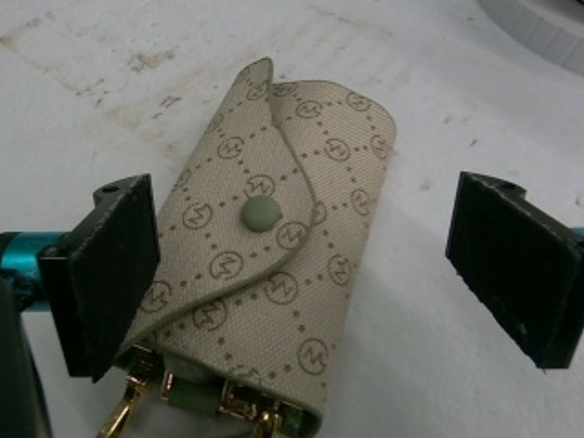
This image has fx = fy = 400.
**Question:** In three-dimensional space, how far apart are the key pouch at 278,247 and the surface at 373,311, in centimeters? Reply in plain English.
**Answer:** Straight-line distance, the key pouch at 278,247 to the surface at 373,311: 4 centimeters.

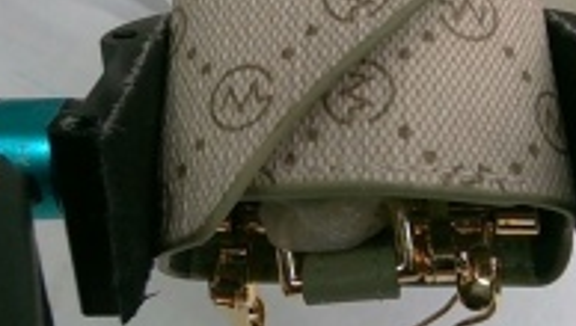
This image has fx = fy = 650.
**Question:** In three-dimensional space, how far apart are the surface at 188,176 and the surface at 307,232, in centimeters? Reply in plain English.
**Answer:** Straight-line distance, the surface at 188,176 to the surface at 307,232: 2 centimeters.

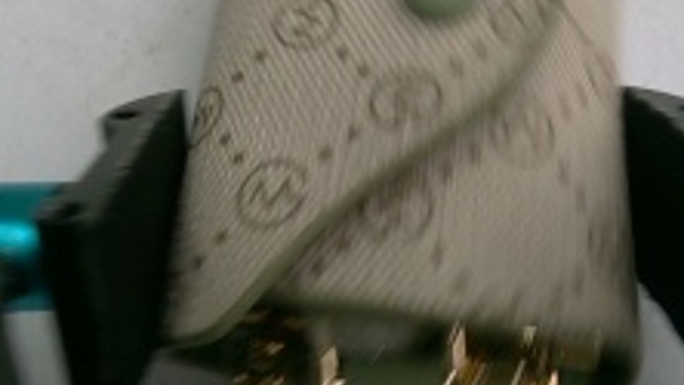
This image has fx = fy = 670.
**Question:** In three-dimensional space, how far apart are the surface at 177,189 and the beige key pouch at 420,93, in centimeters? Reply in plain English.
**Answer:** Straight-line distance, the surface at 177,189 to the beige key pouch at 420,93: 3 centimeters.

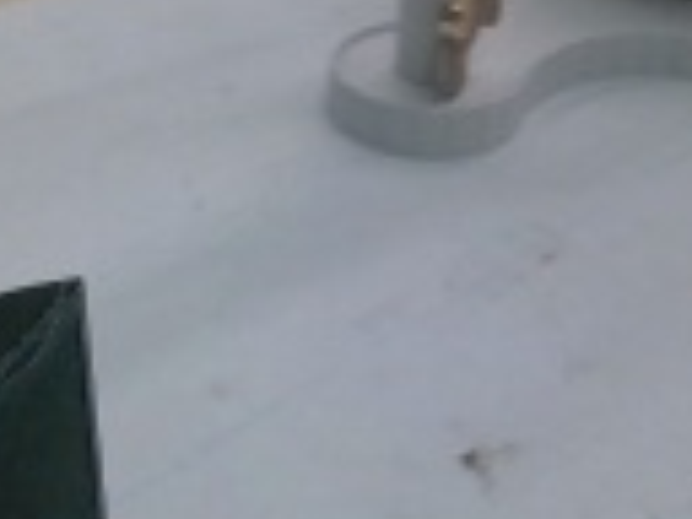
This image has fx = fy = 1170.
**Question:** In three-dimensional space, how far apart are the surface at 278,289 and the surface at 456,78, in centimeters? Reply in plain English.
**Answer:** Straight-line distance, the surface at 278,289 to the surface at 456,78: 9 centimeters.

